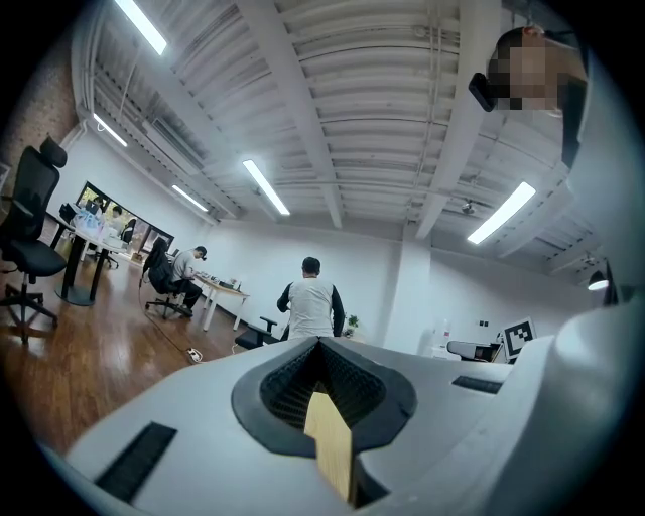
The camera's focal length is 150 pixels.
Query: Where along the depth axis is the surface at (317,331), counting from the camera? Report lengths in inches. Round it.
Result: 44
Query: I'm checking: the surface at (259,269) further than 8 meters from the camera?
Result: no
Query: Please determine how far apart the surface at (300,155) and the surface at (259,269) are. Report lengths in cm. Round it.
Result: 260
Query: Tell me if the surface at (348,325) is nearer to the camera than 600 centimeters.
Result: yes
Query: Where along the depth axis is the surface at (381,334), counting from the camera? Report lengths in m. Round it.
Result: 2.36
